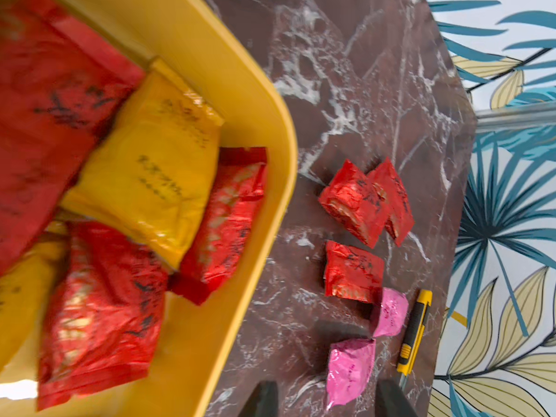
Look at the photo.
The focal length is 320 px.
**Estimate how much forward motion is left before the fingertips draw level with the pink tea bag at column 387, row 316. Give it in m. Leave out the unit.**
0.227

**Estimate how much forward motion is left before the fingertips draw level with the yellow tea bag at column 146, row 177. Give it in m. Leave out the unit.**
0.076

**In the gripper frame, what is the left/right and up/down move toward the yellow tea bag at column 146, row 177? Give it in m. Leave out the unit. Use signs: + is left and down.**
[0.083, -0.037]

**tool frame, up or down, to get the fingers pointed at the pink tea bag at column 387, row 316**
down

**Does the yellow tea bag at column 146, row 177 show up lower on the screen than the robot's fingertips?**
no

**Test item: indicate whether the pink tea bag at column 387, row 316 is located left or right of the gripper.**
right

